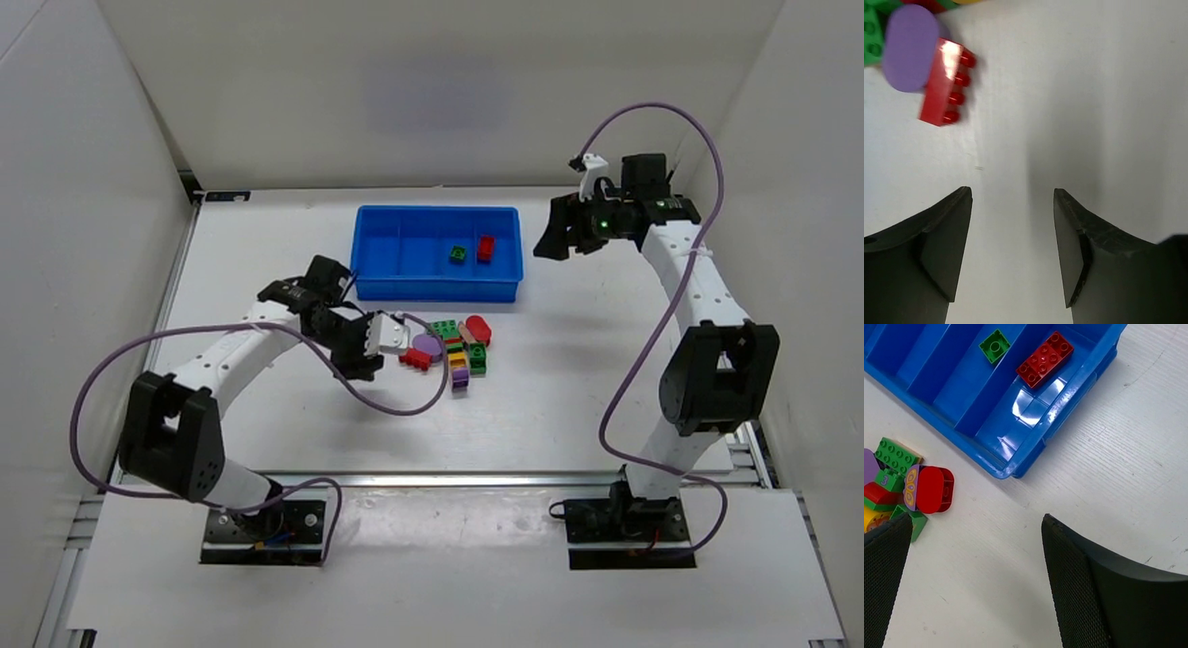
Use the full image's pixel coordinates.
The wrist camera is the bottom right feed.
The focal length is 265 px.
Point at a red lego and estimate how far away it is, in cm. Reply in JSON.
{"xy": [1045, 359], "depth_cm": 30.4}
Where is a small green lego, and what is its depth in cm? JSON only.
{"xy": [995, 346], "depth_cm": 32.9}
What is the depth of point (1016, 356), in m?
0.30
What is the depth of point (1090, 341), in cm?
30.7
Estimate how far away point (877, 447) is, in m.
0.41
